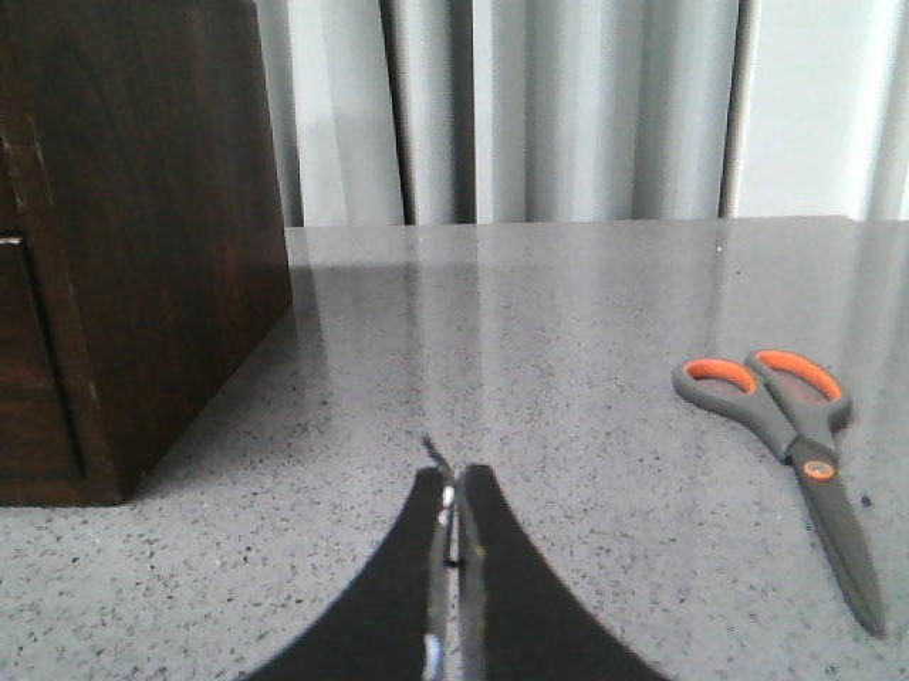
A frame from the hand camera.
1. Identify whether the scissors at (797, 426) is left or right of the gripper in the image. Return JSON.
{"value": "right"}
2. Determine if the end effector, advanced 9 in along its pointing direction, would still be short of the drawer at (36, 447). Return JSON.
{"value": false}
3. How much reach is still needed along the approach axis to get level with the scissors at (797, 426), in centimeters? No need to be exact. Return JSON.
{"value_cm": 17}
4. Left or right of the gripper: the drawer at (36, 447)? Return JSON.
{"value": "left"}
